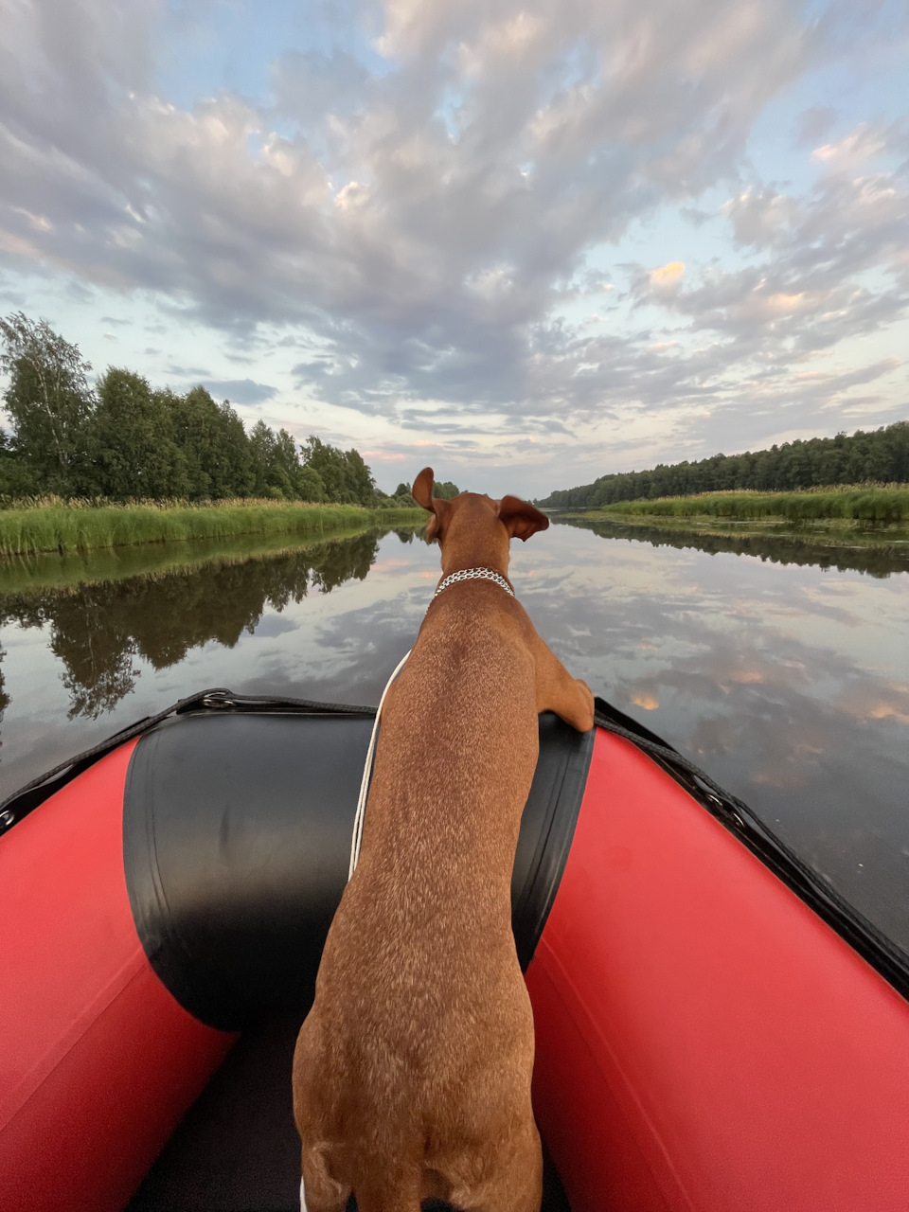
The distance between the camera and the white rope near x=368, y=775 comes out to 0.613m.
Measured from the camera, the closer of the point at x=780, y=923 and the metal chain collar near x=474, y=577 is the point at x=780, y=923.
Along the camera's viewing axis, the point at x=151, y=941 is 0.598m out.
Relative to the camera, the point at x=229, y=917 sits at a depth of 0.623m.
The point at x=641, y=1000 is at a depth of 0.531m.
